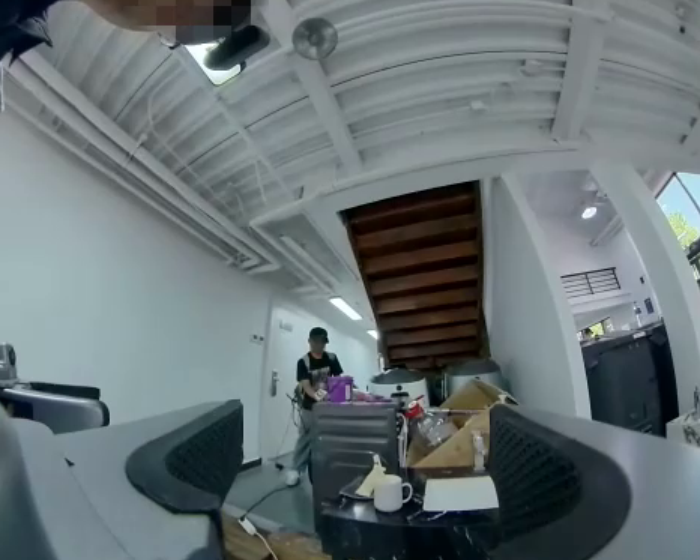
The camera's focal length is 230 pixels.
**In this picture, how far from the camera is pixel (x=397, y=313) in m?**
It's about 2.72m away.

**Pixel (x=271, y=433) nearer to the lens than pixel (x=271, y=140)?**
nope

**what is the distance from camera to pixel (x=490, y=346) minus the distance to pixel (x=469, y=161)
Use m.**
About 1.11m.

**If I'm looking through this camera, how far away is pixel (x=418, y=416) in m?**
Its depth is about 1.06m.

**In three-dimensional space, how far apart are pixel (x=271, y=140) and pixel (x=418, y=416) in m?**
My estimate is 2.07m.

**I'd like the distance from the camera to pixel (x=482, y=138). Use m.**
Its depth is about 1.41m.

